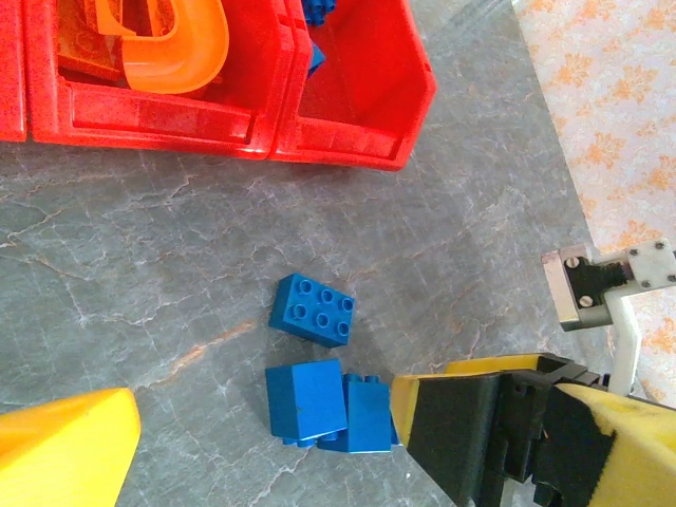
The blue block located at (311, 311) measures 1.3 inches across.
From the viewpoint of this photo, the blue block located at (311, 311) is 10.0 inches away.
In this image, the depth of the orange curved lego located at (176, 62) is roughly 9.1 inches.
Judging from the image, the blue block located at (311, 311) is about 2.0 inches long.
